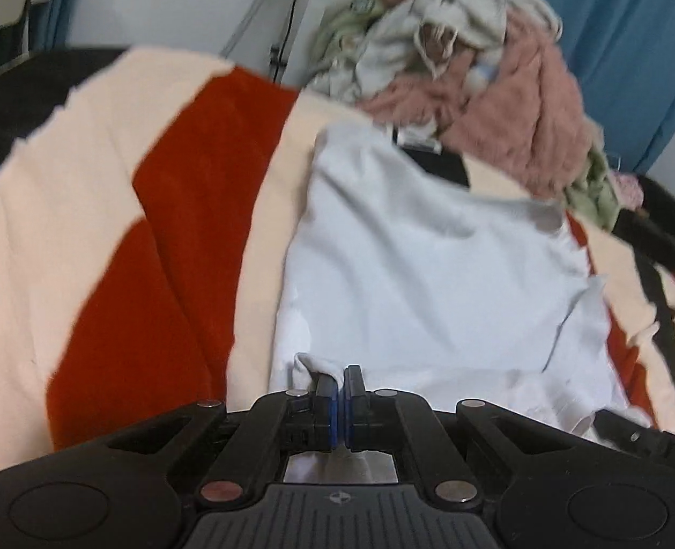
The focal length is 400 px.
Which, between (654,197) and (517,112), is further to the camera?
(654,197)

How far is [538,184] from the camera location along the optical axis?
957 mm

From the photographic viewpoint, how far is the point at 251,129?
301mm

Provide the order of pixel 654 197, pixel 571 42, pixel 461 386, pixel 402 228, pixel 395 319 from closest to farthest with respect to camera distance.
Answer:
pixel 461 386, pixel 395 319, pixel 402 228, pixel 571 42, pixel 654 197

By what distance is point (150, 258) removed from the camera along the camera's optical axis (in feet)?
0.571

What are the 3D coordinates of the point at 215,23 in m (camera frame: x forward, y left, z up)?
(1.160, 0.431, 0.883)

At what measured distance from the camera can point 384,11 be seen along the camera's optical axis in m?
0.926

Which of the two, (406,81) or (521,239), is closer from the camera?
(521,239)

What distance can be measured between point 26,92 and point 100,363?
0.237 metres

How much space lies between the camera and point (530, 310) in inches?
9.81

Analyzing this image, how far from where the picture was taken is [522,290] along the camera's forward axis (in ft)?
0.849

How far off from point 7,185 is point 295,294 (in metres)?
0.171

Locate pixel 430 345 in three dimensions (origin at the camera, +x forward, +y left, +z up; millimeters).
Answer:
(201, -48, -36)

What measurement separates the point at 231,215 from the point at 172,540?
199mm

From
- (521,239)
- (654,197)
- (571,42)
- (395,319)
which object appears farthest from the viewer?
(654,197)

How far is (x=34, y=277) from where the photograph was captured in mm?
138

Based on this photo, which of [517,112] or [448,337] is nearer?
[448,337]

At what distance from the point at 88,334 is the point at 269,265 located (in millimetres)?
101

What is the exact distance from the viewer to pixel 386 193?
24.6 centimetres

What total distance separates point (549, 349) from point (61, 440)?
0.266 m

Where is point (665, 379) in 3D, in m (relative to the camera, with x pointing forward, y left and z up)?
(0.313, -0.356, -0.112)

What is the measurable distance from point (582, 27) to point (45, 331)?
176.6 centimetres

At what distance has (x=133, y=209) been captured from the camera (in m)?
0.188
